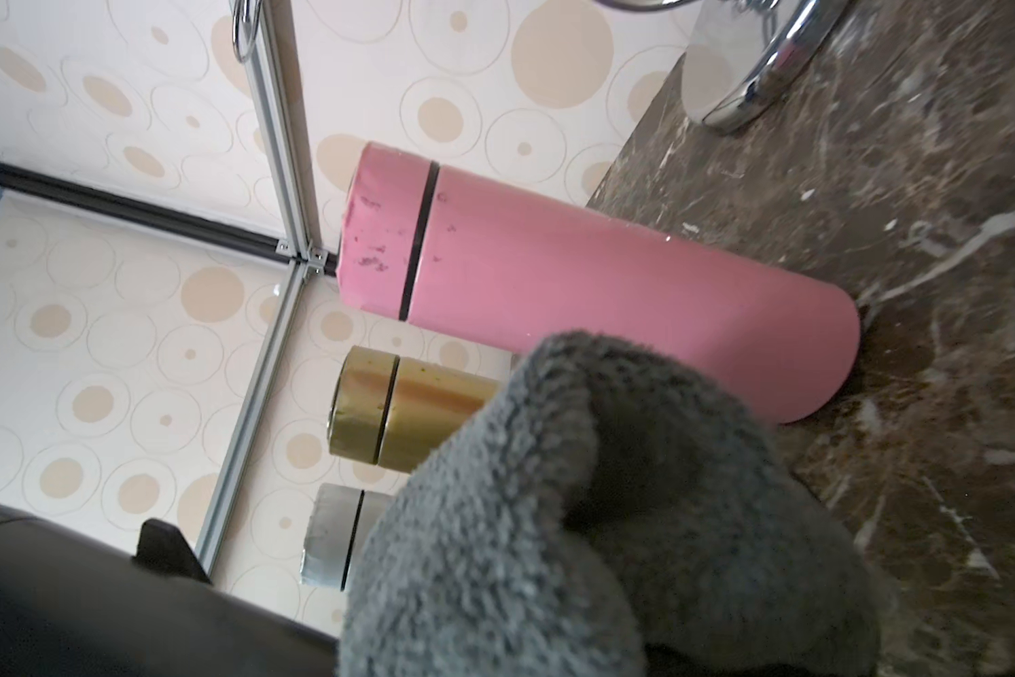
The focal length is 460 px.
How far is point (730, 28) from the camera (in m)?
0.307
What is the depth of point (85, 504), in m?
0.684
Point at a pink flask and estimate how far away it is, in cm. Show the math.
Pixel: (475, 259)
Opposite edges: (344, 218), (847, 374)
Span in pixels = √((847 - 344)² + (374 - 218)²) = 527 px
Real span ≈ 21.5 cm
Depth = focal length × real span / span in pixels = 460 × 21.5 / 527 = 18.8 cm
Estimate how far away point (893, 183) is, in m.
0.195
